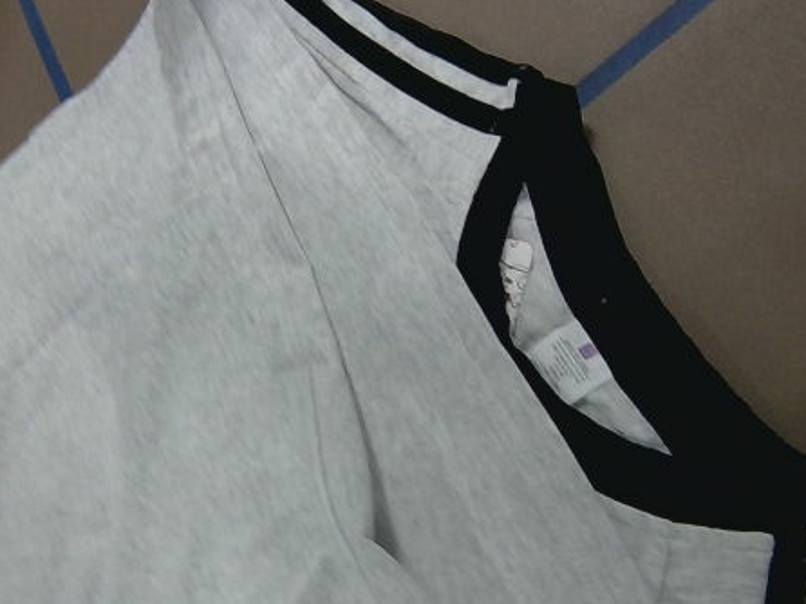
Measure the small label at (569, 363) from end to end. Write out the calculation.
True span ≈ 2.6 cm
Opposite edges: (549, 333), (589, 392)
Apparent span = √((589 - 549)² + (392 - 333)²) = 71 px
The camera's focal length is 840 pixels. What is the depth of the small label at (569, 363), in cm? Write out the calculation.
Depth = focal length · true span / apparent span = 840 · 2.6 / 71 = 30.8 cm
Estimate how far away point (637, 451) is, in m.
0.285
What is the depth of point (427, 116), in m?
0.356
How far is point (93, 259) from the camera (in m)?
0.435
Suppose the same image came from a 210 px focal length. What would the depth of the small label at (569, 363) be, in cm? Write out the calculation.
Depth = focal length · true span / apparent span = 210 · 2.6 / 71 = 7.7 cm
